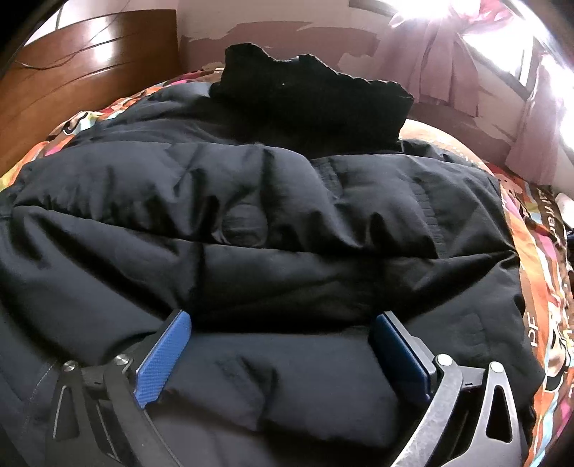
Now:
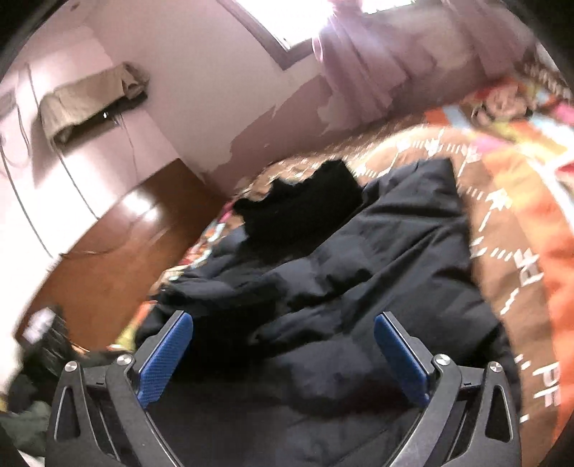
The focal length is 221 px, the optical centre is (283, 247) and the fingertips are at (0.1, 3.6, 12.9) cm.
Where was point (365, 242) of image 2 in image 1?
[423, 197]
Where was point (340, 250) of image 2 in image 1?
[390, 184]
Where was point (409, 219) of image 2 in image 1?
[484, 210]
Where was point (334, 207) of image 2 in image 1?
[367, 128]
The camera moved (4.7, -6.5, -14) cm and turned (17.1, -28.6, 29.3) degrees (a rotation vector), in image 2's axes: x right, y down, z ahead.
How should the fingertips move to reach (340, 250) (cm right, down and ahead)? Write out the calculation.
In image 1: (390, 184)
Lens distortion: significant, but it mostly cancels in the depth
Corrected for the turn = (390, 184) rotated by (-17.1, 28.6, -29.3) degrees = (507, 147)
Disparity in x = 507 - 340 = 167 px
Pixels from centre = 507 - 283 = 224 px
Depth = (focal length * move right - pixels from centre * move ahead) / disparity = (221 * 4.7 - 224 * (-14)) / 167 = (1038.7 - (-3136)) / 167 = 4174.7 / 167 = 25.0 cm
Right of the camera = (x - centre x) * depth / focal length = (340 - 283) * 25.0 / 221 = 6.4 cm
Down from the camera = (y - centre y) * depth / focal length = (250 - 247) * 25.0 / 221 = 0.3 cm
From the fingertips = (right, down, depth) - fingertips = (6.4, 0.3, 25.0) - (0.1, 3.6, 12.9) = (6.3, -3.3, 12.1) cm
Between the fingers? no
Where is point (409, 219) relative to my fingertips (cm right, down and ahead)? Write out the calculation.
In image 1: (484, 210)
Lens distortion: too large to triangulate
Estimated depth ≈ 19.5 cm
Right of the camera ≈ 12.7 cm
Down from the camera ≈ -2.8 cm
From the fingertips = (right, down, depth) - fingertips = (12.7, -2.8, 19.5) - (0.1, 3.6, 12.9) = (12.6, -6.4, 6.6) cm
Between the fingers? no
